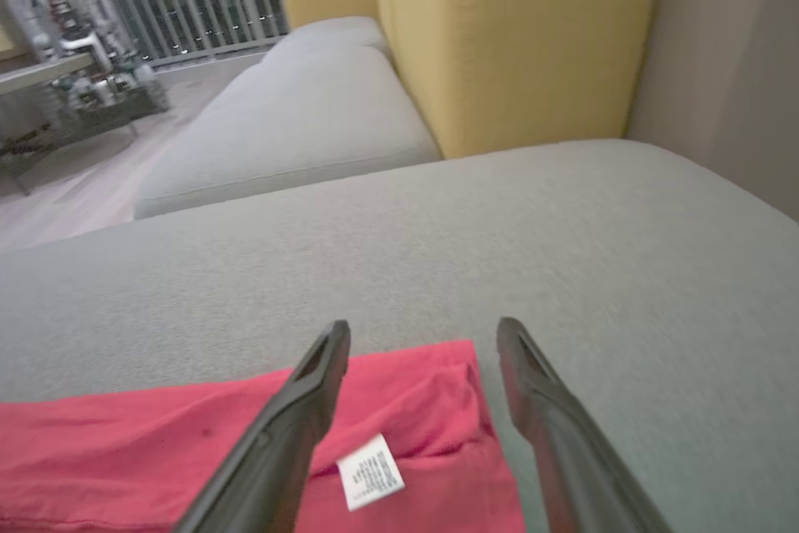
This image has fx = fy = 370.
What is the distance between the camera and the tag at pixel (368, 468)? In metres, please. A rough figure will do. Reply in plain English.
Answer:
Seen from the camera, the tag at pixel (368, 468) lies at a depth of 0.18 metres.
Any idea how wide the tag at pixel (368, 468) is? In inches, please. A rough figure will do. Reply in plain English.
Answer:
The tag at pixel (368, 468) has a width of 1 inch.
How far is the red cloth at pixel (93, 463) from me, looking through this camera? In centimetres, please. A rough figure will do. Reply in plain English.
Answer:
The red cloth at pixel (93, 463) has a depth from the camera of 20 centimetres.
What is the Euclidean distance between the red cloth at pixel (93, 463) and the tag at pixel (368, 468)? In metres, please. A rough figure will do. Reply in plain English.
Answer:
The Euclidean distance from the red cloth at pixel (93, 463) to the tag at pixel (368, 468) measures 0.16 metres.
